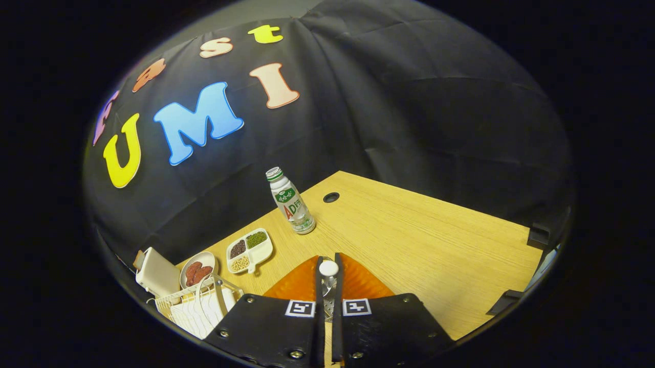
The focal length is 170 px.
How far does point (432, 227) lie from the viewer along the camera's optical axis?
0.291 meters

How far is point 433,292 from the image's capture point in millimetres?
169

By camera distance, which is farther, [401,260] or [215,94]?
[215,94]

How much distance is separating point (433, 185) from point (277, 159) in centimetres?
71.4

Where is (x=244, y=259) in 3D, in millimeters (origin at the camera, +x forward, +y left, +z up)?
(348, 220, -200)

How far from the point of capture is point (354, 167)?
91.8 centimetres

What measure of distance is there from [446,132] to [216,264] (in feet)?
2.998

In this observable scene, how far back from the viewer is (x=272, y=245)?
1.306ft

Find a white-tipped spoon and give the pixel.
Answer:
(328, 270)

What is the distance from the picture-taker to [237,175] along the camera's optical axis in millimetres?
605

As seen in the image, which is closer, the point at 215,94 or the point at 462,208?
the point at 462,208

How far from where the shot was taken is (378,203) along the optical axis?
16.83 inches

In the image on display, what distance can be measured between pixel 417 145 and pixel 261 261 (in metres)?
0.736

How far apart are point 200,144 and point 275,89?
0.441 metres

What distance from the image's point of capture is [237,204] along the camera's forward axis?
0.619 m

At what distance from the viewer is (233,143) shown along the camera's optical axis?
22.58 inches

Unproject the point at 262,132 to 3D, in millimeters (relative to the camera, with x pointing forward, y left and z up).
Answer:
(636, 300, 290)

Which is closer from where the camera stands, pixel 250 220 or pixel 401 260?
pixel 401 260
